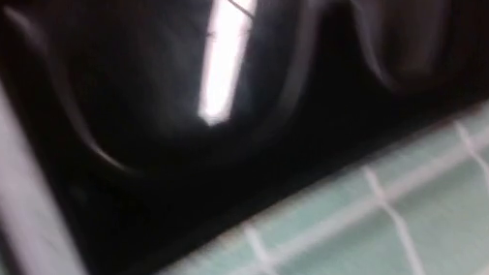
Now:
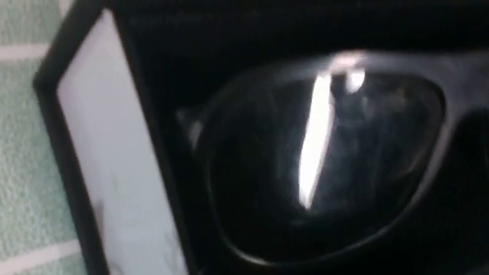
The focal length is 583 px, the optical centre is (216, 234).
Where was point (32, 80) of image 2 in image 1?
out of view
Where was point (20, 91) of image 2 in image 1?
out of view
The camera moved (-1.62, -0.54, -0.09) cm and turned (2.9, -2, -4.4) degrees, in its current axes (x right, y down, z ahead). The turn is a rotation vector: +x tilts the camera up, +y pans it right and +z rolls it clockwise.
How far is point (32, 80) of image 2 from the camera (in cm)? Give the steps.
Same point in image 1: out of view, so can't triangulate
Depth: about 11.6 cm
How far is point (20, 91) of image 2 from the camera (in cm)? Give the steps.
Same point in image 1: out of view, so can't triangulate
Depth: about 11.4 cm
